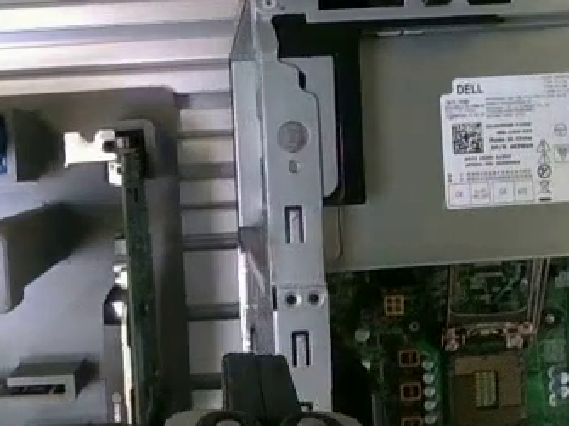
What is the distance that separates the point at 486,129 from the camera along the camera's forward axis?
22.8 cm

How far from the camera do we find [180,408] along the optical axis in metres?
0.367

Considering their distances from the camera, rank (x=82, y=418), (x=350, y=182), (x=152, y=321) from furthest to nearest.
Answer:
(x=82, y=418)
(x=152, y=321)
(x=350, y=182)

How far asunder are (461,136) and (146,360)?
0.597ft

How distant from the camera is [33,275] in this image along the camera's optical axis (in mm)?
277

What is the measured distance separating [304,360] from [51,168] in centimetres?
20.7

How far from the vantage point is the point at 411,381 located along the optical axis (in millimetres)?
379

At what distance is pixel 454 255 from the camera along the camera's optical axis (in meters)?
0.229

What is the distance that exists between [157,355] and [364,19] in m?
0.221

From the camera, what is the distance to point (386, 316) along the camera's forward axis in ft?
1.226

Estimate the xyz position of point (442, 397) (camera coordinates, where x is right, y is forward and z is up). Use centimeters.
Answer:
(8.5, 38.3, -10.0)

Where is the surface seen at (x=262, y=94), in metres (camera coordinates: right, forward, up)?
(-0.007, 0.203, 0.036)

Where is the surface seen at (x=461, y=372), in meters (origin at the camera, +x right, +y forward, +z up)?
(0.094, 0.381, -0.086)

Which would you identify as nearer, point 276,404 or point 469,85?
point 276,404

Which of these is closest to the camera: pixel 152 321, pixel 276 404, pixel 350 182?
pixel 276 404

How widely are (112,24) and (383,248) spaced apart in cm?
21.6

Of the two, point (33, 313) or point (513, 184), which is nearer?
point (513, 184)

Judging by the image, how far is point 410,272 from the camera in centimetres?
37.2

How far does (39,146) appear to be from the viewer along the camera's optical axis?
1.152 feet

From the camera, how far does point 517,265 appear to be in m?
0.382

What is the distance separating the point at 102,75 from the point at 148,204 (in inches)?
2.99

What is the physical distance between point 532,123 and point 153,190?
20.4 cm

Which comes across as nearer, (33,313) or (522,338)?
(33,313)
